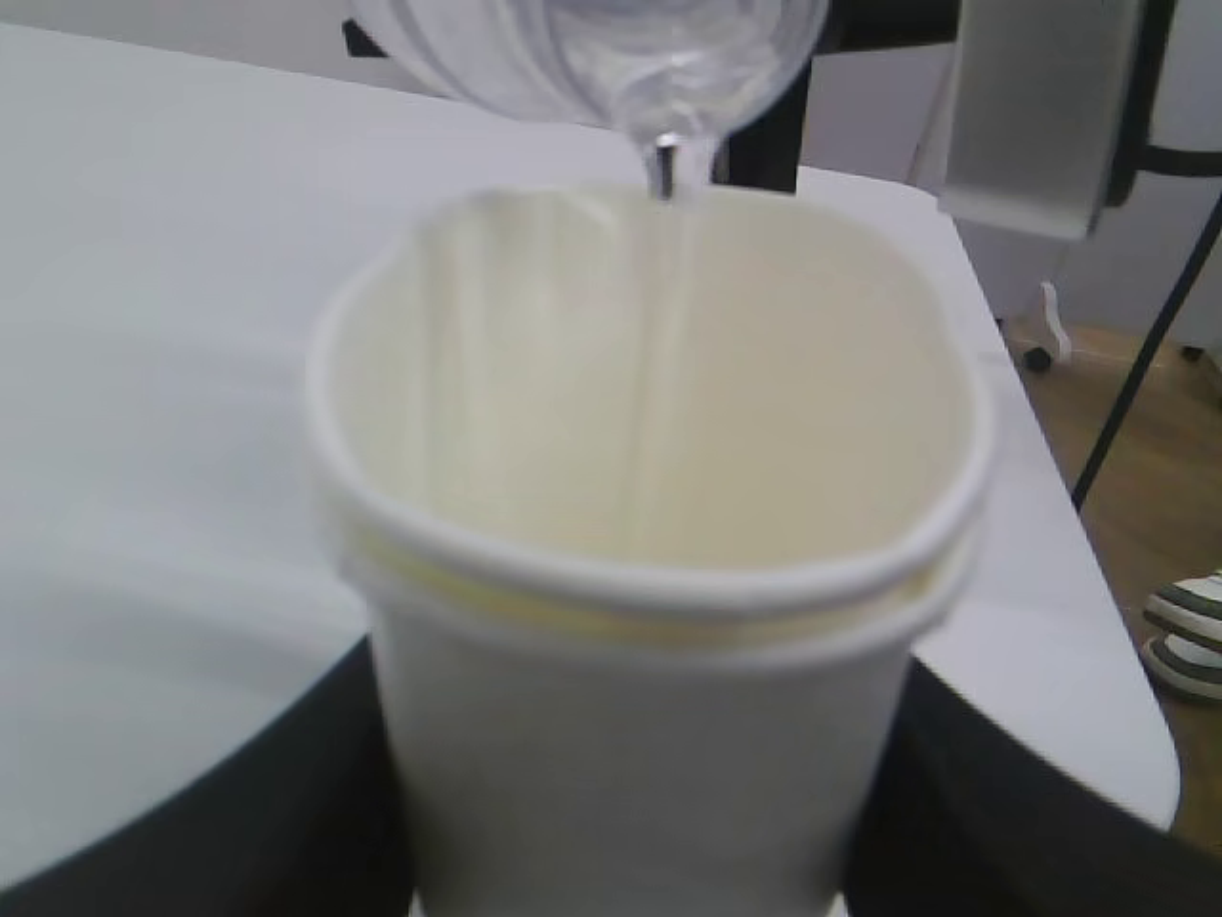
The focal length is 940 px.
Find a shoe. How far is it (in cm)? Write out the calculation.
Location: (1177, 663)
Opposite edges: (1173, 691), (1193, 645)
Size in the image = √((1193 - 1173)² + (691 - 645)²) = 50 px
True size ≈ 5.9 cm
Depth = focal length × true size / size in the image = 940 × 5.9 / 50 = 110.9 cm
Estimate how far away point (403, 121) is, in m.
0.51
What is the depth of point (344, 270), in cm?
36.7
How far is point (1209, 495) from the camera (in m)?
1.39
